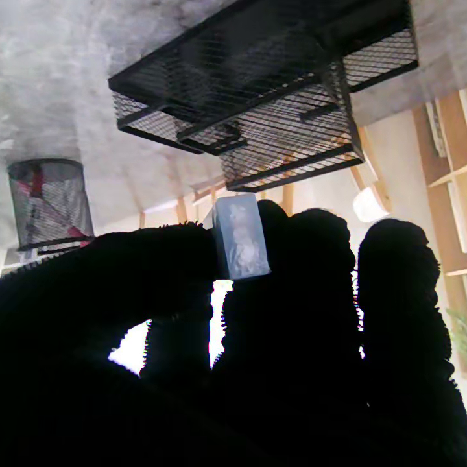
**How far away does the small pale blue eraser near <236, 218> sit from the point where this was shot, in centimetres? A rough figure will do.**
~9 cm

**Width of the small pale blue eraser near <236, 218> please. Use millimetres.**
~12 mm

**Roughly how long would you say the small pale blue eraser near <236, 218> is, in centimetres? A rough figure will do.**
~2 cm

